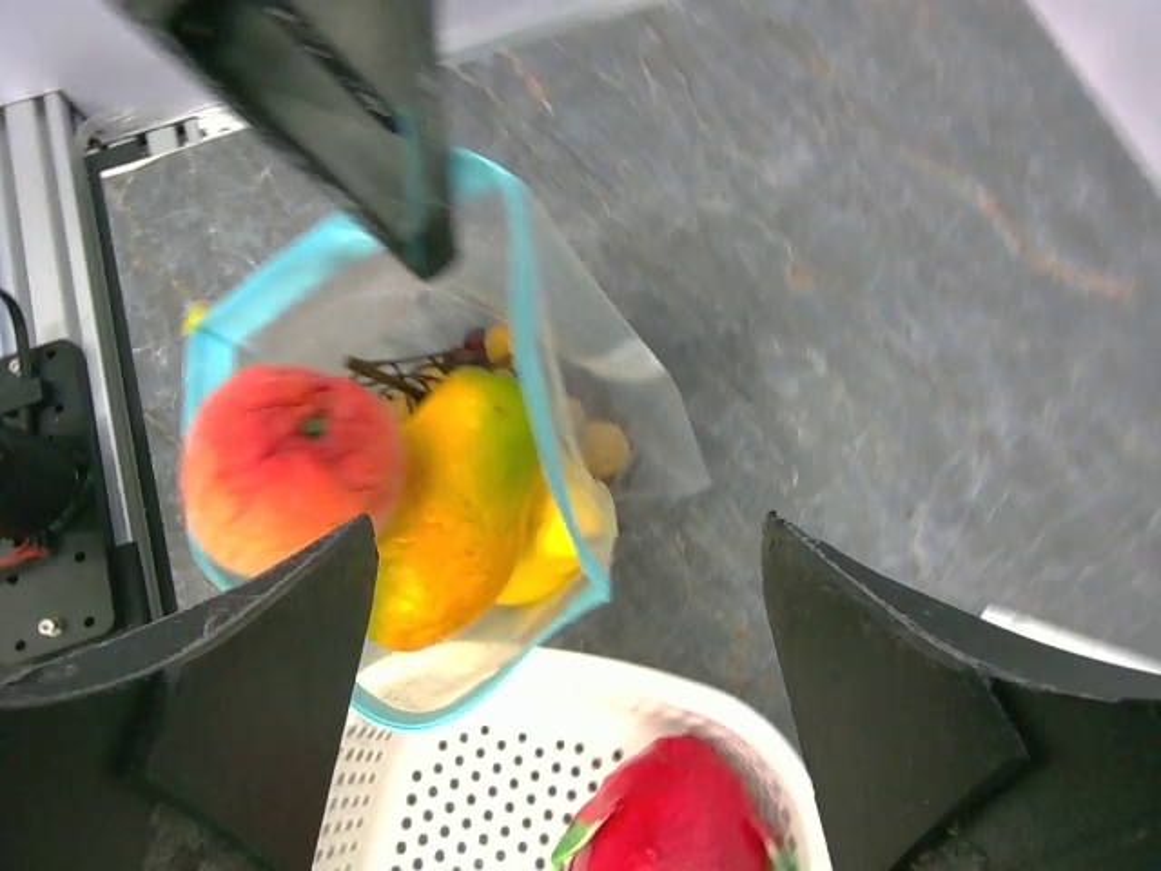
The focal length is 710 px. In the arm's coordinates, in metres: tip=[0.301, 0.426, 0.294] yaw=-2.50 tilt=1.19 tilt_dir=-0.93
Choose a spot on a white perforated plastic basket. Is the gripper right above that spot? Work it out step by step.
White perforated plastic basket: pixel (474, 793)
Going straight down, the gripper lands at: (573, 577)
Error right in the picture ~ -0.057 m
Error up in the picture ~ -0.088 m
Picture right, in the arm's axes = (cos(yaw), sin(yaw)) = (cos(-2.50), sin(-2.50)) = (-0.801, -0.598)
Picture up, in the arm's axes = (-sin(yaw), cos(yaw)) = (0.598, -0.801)
Move = error right * picture right + error up * picture up = -0.057 * (-0.801, -0.598) + (-0.088) * (0.598, -0.801) = (-0.007, 0.105) m
Target = tip + move = (0.301, 0.426) + (-0.007, 0.105) = (0.294, 0.531) m
Distance to move = sqrt((-0.007)**2 + 0.105**2) = 0.105 m
Lined up (within 0.02 m)? 0.105 >= 0.02, so no
